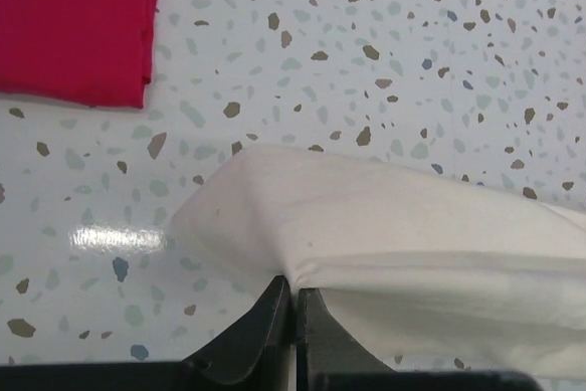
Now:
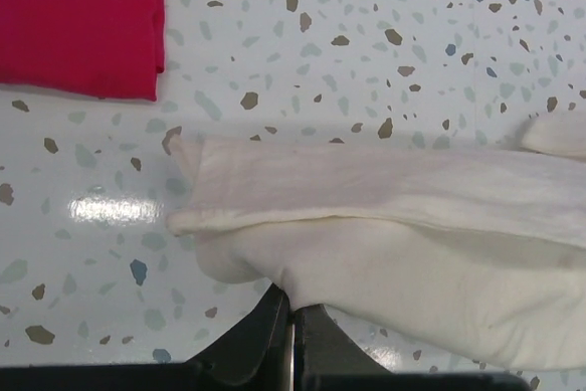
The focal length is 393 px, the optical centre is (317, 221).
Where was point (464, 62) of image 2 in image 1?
[441, 76]
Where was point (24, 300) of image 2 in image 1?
[8, 293]
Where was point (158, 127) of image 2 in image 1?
[144, 133]
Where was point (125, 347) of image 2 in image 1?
[104, 342]
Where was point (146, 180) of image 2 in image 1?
[131, 182]
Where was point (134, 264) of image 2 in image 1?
[116, 261]
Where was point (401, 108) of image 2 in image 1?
[379, 117]
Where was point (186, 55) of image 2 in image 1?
[173, 69]
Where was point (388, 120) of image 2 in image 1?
[366, 128]
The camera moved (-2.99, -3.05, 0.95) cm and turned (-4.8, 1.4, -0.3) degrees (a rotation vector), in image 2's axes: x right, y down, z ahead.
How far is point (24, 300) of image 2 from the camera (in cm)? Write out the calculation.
Match in image 1: (8, 293)
Lens distortion: small
Corrected for the turn = (8, 293) rotated by (4.8, -1.4, 0.3) degrees = (-4, 259)
Disparity in y = 259 - 300 = -41 px
Pixels from centre = 259 - 221 = 38 px
Depth = (focal length * move down - pixels from centre * move ahead) / disparity = (393 * (-3.05) - 38 * 0.95) / (-41) = (-1198.65 - 36.1) / (-41) = -1234.75 / (-41) = 30.1 cm
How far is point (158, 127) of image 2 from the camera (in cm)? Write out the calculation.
Match in image 1: (144, 133)
Lens distortion: small
Corrected for the turn = (144, 133) rotated by (4.8, -1.4, 0.3) degrees = (129, 95)
Disparity in y = 95 - 127 = -32 px
Pixels from centre = 95 - 221 = -126 px
Depth = (focal length * move down - pixels from centre * move ahead) / disparity = (393 * (-3.05) - (-126) * 0.95) / (-32) = (-1198.65 - (-119.7)) / (-32) = -1078.95 / (-32) = 33.7 cm
